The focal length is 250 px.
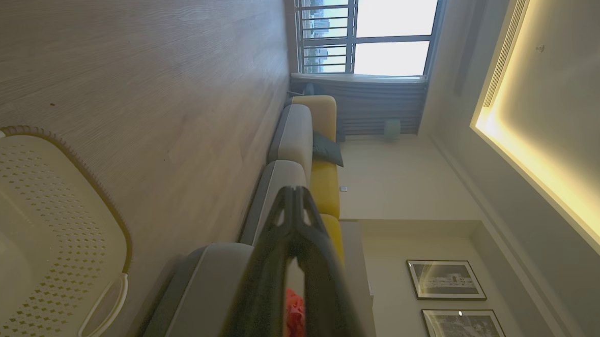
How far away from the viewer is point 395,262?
308.3 cm

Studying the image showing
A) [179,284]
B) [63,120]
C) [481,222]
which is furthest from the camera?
[481,222]

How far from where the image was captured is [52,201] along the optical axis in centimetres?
38.0

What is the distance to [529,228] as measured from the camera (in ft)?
8.848

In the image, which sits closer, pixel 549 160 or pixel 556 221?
pixel 556 221

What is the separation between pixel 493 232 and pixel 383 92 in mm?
2615

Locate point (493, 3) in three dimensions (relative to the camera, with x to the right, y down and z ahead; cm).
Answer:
(264.4, -225.2, 319.4)

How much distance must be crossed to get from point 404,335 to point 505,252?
4.832 ft

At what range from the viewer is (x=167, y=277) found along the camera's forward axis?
2.633 feet

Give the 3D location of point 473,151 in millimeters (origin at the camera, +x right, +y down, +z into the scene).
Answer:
(2605, -261, 3673)

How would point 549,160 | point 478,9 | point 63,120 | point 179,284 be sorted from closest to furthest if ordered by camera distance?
point 63,120 → point 179,284 → point 549,160 → point 478,9

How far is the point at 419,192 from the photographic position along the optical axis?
11.269 feet

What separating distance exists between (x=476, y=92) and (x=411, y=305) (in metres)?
3.166

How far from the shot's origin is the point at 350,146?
14.064 feet

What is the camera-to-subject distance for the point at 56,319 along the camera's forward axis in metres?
0.366

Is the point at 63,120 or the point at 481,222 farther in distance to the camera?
the point at 481,222

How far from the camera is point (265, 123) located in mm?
2212

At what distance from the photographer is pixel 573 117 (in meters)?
2.354

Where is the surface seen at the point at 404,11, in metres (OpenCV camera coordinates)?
(1.735, -2.619, 4.013)

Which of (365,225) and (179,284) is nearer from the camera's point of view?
(179,284)

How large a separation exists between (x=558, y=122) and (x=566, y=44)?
0.794 metres

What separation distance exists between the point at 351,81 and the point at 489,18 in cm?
206.7

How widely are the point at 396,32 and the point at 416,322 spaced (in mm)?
4314
